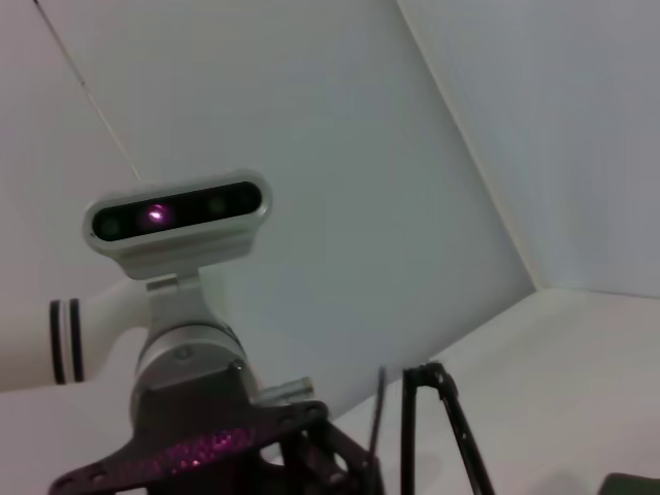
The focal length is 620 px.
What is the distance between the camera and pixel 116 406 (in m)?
0.691

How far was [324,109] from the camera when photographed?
0.753 metres

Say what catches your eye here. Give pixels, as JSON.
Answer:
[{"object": "case", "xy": [631, 483]}]

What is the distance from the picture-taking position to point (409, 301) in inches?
31.69

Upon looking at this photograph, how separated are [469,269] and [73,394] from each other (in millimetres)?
505

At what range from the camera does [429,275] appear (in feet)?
2.672

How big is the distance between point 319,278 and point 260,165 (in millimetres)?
153

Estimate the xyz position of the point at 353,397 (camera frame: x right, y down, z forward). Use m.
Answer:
(0.020, 0.186, 0.782)

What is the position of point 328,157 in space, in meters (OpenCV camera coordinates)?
(-0.010, -0.111, 0.756)

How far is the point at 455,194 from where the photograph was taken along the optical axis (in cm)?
82.6

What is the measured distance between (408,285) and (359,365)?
0.121 m

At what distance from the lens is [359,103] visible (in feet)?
2.522

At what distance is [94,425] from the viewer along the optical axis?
68.5cm

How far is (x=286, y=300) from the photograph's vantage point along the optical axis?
74.5cm

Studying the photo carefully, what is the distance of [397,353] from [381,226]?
0.540 feet
